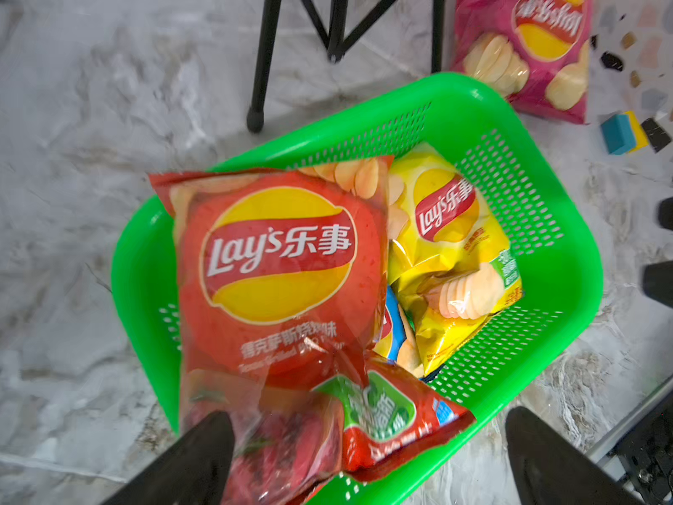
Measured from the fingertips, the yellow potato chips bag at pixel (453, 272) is 18.5 cm away.
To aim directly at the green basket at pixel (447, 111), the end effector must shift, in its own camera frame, up.
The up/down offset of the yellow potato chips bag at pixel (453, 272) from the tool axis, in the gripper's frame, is 3.9 cm down.
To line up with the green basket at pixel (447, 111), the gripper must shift right.
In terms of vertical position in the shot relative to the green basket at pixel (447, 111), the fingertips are further down.
